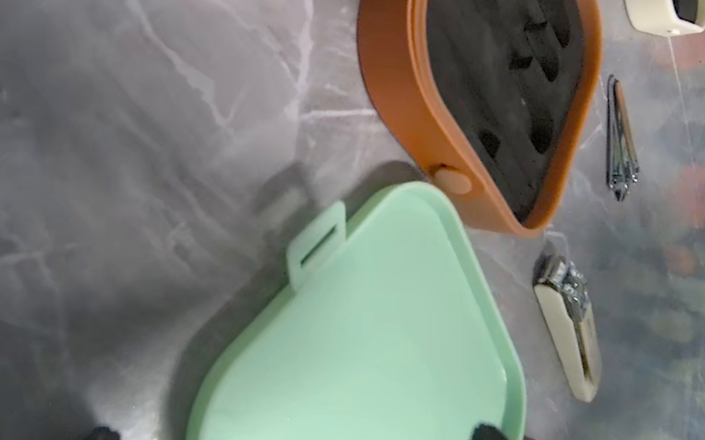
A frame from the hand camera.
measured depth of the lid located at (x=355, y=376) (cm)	15
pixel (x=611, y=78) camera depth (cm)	28
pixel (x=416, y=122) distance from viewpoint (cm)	14
